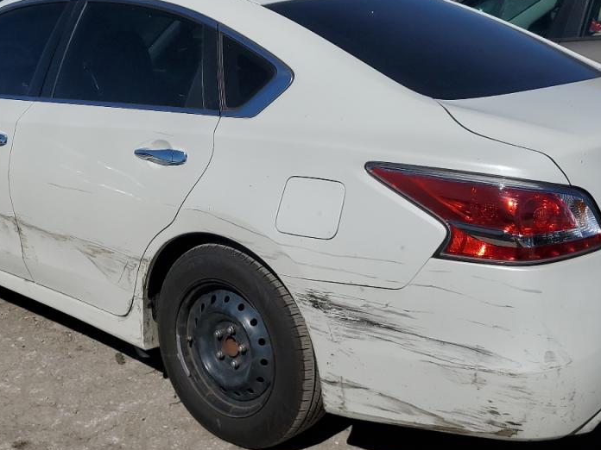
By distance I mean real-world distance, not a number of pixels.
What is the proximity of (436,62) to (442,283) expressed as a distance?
3.23 ft

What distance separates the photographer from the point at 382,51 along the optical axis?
3.22 meters

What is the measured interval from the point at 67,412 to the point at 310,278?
1.37m

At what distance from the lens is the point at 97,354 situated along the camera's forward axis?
13.7ft

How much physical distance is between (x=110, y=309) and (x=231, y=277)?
772 millimetres

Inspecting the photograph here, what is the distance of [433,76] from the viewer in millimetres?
3137

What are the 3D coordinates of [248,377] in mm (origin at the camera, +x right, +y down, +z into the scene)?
(-185, 538, 3216)

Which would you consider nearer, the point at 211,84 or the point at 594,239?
the point at 594,239

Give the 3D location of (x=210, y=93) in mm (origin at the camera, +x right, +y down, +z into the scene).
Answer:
(-329, -479, 3301)

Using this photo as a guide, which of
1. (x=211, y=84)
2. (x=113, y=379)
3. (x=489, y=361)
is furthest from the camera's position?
(x=113, y=379)

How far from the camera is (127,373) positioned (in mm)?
3984

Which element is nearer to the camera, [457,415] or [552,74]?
[457,415]

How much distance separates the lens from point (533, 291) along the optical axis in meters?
2.56

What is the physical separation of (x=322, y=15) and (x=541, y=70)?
2.87 ft

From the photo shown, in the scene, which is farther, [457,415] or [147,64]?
[147,64]

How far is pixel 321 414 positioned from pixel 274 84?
1146 millimetres

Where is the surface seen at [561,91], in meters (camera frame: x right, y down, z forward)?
(0.92, -0.47, 3.28)

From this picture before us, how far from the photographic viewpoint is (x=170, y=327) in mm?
3396

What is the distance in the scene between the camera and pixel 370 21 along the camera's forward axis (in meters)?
3.48

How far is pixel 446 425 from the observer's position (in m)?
2.78

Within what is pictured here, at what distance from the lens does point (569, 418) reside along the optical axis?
8.75ft

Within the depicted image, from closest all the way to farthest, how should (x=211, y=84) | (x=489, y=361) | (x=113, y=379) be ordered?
(x=489, y=361)
(x=211, y=84)
(x=113, y=379)

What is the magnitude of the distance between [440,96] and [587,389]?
1.01 metres
